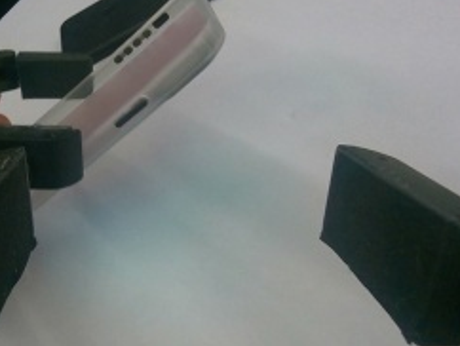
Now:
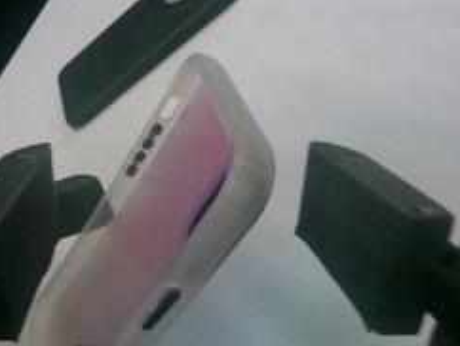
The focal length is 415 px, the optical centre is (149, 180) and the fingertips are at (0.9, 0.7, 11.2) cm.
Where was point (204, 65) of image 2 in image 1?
out of view
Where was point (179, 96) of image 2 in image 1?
[172, 12]
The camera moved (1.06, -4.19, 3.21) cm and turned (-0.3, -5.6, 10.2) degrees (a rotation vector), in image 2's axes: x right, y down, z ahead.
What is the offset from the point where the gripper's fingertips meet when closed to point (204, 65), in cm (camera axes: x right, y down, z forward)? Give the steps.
In image 1: out of view, so can't triangulate
Depth ≈ 12.5 cm
Right of the camera = (x − centre x) × depth / focal length = (204 − 149) × 12.5 / 415 = 1.7 cm
Down from the camera = (y − centre y) × depth / focal length = (65 − 180) × 12.5 / 415 = -3.5 cm
From the fingertips = (right, down, depth) − fingertips = (1.7, -3.5, 12.5) − (0.9, 0.7, 11.2) = (0.8, -4.2, 1.3) cm
Between the fingers? no
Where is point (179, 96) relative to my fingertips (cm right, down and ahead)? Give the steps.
In image 1: (172, 12)
Lens distortion: small
Corrected for the turn = (172, 12) rotated by (0.3, 5.6, -10.2) degrees = (182, 3)
Shift in y = 3 − 96 = -93 px
Pixels from centre = 3 − 180 = -177 px
Depth = (focal length × move down − pixels from centre × move ahead) / shift = (415 × (-4.19) − (-177) × 3.21) / (-93) = (-1738.85 − (-568.17)) / (-93) = -1170.68 / (-93) = 12.6 cm
Right of the camera = (x − centre x) × depth / focal length = (179 − 149) × 12.6 / 415 = 0.9 cm
Down from the camera = (y − centre y) × depth / focal length = (96 − 180) × 12.6 / 415 = -2.6 cm
From the fingertips = (right, down, depth) − fingertips = (0.9, -2.6, 12.6) − (0.9, 0.7, 11.2) = (0.0, -3.3, 1.4) cm
Between the fingers? no
